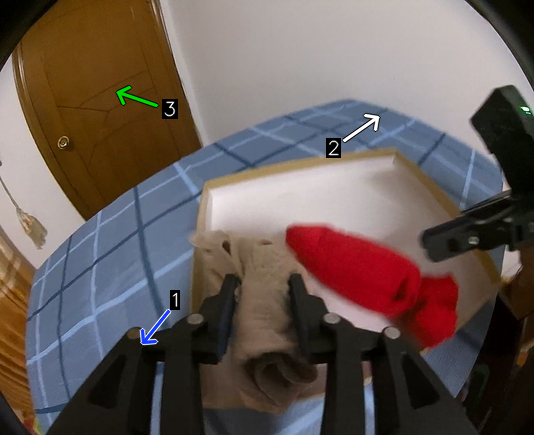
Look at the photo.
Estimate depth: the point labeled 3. About 70.3 centimetres.
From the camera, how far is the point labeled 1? About 6.2 centimetres.
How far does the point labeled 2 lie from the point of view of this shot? About 49.5 centimetres.
